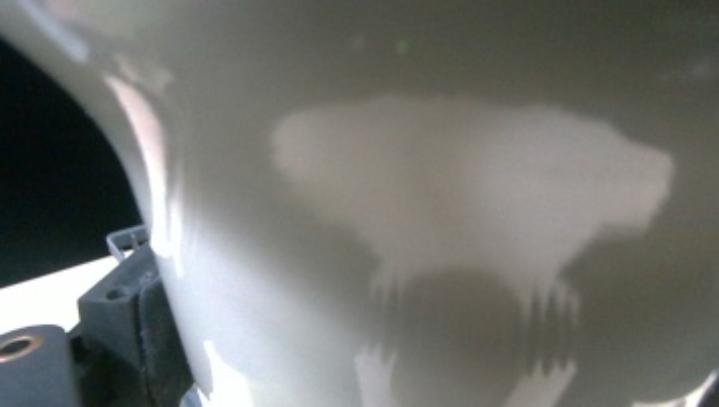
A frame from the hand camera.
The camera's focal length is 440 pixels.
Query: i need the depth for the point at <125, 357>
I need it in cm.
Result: 6.9 cm.
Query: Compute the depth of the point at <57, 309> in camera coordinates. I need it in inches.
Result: 14.9 in.
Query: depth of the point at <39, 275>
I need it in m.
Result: 0.443 m.
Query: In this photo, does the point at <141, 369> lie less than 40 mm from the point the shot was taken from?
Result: No.
